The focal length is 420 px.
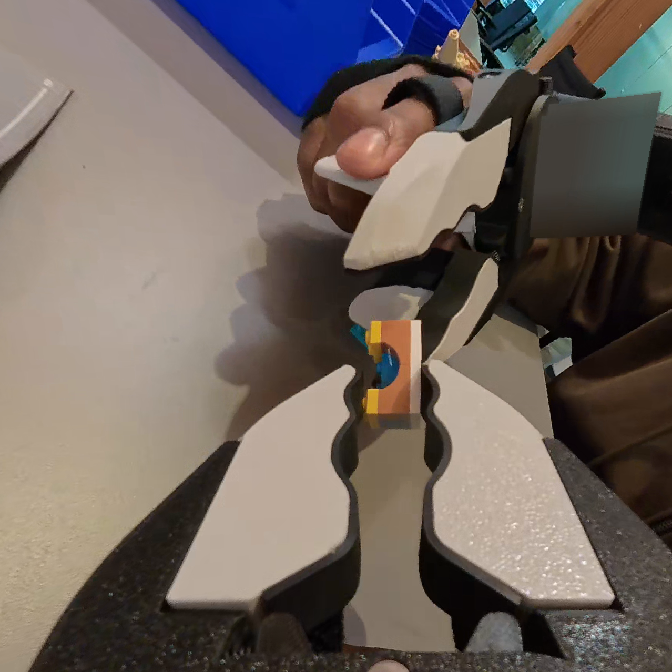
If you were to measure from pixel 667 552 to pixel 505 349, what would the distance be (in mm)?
314

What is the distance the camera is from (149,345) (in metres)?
0.17

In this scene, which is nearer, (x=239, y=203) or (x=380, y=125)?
(x=380, y=125)

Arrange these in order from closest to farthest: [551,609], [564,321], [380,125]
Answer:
[551,609], [380,125], [564,321]

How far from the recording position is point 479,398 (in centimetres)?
10.3

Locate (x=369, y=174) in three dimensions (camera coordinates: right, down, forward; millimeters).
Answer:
(12, -50, 145)

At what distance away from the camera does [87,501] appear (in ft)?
0.43

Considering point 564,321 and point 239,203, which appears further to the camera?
point 564,321

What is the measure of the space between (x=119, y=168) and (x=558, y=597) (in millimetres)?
240

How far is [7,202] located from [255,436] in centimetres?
14.6

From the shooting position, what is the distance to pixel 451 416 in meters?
0.10

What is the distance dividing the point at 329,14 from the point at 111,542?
325 millimetres

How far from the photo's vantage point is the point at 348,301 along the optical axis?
266 mm

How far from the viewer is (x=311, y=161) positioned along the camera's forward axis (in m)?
0.22

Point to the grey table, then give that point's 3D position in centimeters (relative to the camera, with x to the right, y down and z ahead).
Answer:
[50,333], at (-9.3, 0.1, 15.8)

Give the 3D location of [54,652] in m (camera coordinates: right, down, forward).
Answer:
(-0.037, 0.043, 0.056)

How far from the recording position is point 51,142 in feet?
0.69

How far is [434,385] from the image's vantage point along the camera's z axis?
0.11 metres
